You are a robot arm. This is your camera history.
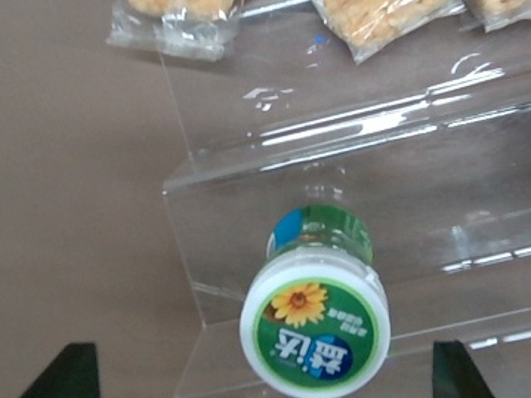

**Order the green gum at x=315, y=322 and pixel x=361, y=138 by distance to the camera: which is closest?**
green gum at x=315, y=322

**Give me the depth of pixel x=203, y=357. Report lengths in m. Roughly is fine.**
0.40

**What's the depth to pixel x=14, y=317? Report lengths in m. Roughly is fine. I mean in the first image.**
0.42

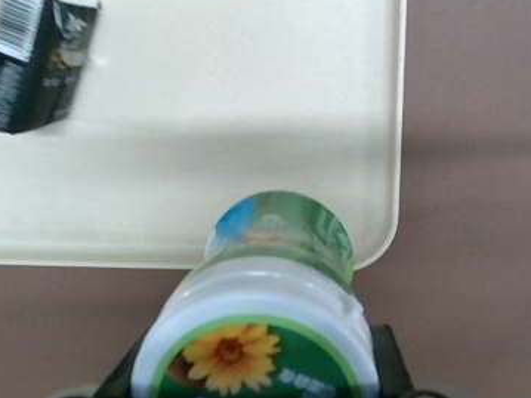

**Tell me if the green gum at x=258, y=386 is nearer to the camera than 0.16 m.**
yes

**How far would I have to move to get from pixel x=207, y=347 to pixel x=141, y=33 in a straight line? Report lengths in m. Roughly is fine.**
0.24

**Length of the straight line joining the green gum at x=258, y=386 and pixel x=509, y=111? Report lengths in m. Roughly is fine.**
0.25

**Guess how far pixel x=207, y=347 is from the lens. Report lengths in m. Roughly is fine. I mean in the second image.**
0.12

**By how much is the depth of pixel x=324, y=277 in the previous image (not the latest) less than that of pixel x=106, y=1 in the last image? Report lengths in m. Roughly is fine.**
0.11

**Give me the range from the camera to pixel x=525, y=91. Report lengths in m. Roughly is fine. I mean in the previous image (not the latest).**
0.33

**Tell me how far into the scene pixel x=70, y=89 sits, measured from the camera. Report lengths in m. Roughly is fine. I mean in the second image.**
0.32

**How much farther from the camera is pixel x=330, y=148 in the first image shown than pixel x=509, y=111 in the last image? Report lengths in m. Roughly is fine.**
0.05

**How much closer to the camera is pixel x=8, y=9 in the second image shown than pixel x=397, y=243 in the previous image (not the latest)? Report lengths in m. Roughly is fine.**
0.11

